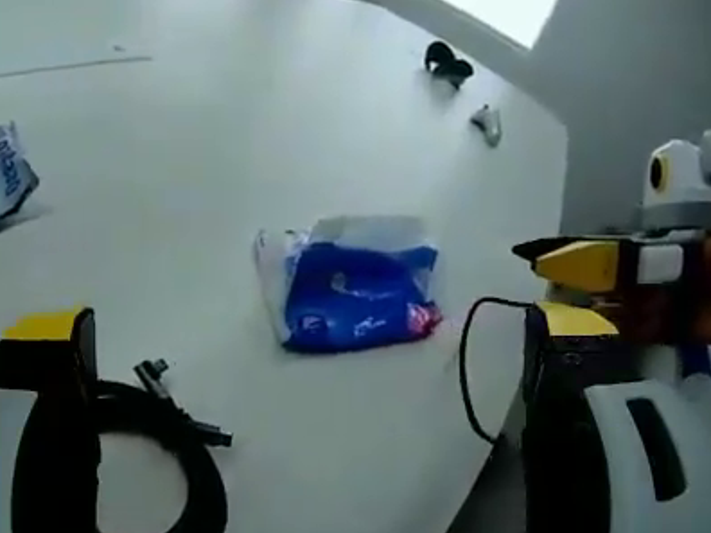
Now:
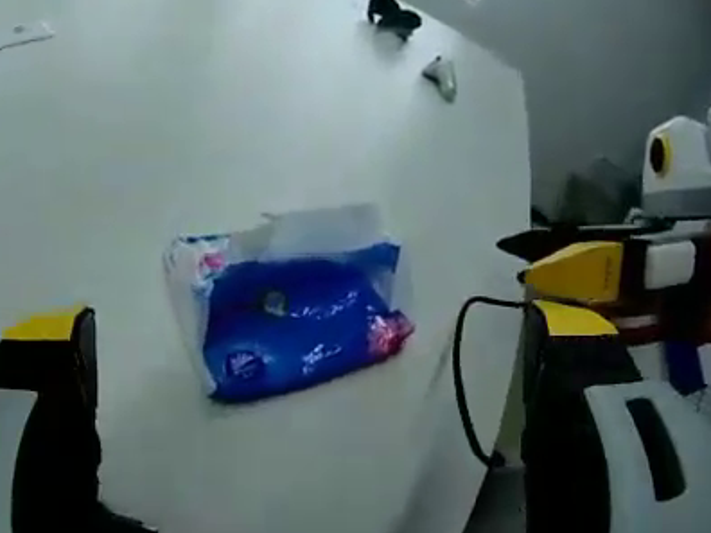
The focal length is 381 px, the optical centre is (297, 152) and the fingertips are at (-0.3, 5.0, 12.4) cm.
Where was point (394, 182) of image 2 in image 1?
[437, 206]
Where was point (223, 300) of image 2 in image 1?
[305, 270]
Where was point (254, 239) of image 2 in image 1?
[330, 228]
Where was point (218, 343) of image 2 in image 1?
[295, 304]
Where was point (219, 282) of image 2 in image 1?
[305, 254]
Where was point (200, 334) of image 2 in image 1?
[283, 294]
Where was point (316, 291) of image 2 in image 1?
[370, 278]
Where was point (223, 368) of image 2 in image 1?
[296, 324]
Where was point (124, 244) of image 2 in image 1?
[220, 229]
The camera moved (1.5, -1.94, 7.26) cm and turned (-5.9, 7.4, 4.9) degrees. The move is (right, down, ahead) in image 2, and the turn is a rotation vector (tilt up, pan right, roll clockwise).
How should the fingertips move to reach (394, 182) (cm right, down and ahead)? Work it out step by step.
In image 1: (437, 206)
Lens distortion: too large to triangulate
Depth: about 37.4 cm
Right of the camera: about 9.7 cm
Down from the camera: about 3.0 cm
From the fingertips = (right, down, depth) - fingertips = (9.7, 3.0, 37.4) - (-0.3, 5.0, 12.4) = (10.0, -2.0, 25.0) cm
Between the fingers? no
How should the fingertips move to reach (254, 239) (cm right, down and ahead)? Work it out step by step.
In image 1: (330, 228)
Lens distortion: small
Without the rotation = (330, 228) rotated by (5.9, -7.4, -4.9) degrees = (285, 187)
Disparity in y = 187 - 239 = -52 px
Pixels from centre = 187 - 152 = 35 px
Depth = (focal length * move down - pixels from centre * move ahead) / disparity = (381 * (-1.94) - 35 * 7.26) / (-52) = (-739.14 - 254.1) / (-52) = -993.24 / (-52) = 19.1 cm
Right of the camera = (x - centre x) * depth / focal length = (254 - 297) * 19.1 / 381 = -2.2 cm
Down from the camera = (y - centre y) * depth / focal length = (239 - 152) * 19.1 / 381 = 4.4 cm
From the fingertips = (right, down, depth) - fingertips = (-2.2, 4.4, 19.1) - (-0.3, 5.0, 12.4) = (-1.9, -0.6, 6.7) cm
Between the fingers? no
